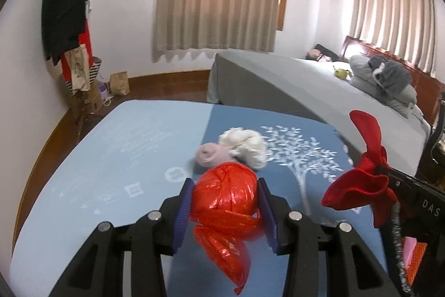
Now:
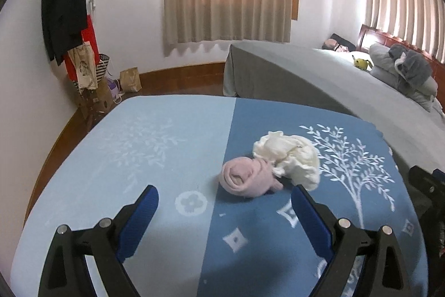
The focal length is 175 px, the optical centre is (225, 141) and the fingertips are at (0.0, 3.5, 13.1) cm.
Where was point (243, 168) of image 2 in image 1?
[210, 148]
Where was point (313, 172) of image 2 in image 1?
[259, 154]
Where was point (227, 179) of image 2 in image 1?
[199, 155]
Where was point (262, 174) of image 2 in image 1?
[222, 152]
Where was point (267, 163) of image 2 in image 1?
[226, 146]
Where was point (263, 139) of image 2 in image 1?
[226, 132]
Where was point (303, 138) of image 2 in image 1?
[253, 131]
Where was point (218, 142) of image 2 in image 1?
[197, 136]
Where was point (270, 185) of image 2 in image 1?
[228, 160]
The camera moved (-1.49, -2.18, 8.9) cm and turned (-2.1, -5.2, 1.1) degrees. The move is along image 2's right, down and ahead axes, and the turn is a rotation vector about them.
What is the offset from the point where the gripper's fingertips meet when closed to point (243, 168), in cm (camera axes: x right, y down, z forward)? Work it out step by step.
In image 1: (210, 148)
Lens distortion: small
Corrected for the turn = (210, 148) rotated by (2.1, 5.2, -1.1) degrees = (226, 142)
Shift in y = 142 - 168 = -26 px
Pixels from centre = 142 - 141 = 1 px
Depth = (focal length * move down - pixels from centre * move ahead) / shift = (175 * (-2.18) - 1 * 8.9) / (-26) = (-381.5 - 8.9) / (-26) = -390.4 / (-26) = 15.0 cm
Right of the camera = (x - centre x) * depth / focal length = (243 - 225) * 15.0 / 175 = 1.5 cm
Down from the camera = (y - centre y) * depth / focal length = (168 - 141) * 15.0 / 175 = 2.3 cm
Offset = (right, down, depth) - fingertips = (1.5, 2.3, 15.0) - (0.0, 3.5, 13.1) = (1.5, -1.2, 1.9) cm
Between the fingers? no
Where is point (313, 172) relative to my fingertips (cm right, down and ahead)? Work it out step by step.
In image 1: (259, 154)
Lens distortion: too large to triangulate
Depth by eye ≈ 15.5 cm
Right of the camera ≈ 8.7 cm
Down from the camera ≈ 3.1 cm
Offset = (right, down, depth) - fingertips = (8.7, 3.1, 15.5) - (0.0, 3.5, 13.1) = (8.7, -0.4, 2.4) cm
Between the fingers? no
